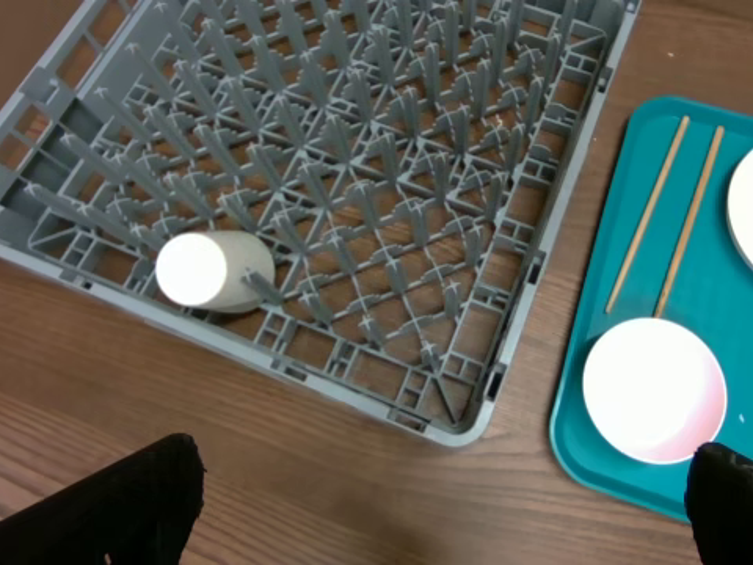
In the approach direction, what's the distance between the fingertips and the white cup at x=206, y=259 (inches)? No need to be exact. Roughly 11 in.
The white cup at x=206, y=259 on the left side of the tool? Yep
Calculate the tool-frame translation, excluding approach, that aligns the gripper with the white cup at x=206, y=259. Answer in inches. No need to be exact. Left by 7 in, then down by 3 in.
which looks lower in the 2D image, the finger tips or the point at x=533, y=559 The point at x=533, y=559.
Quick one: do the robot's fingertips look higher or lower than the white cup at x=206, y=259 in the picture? Lower.
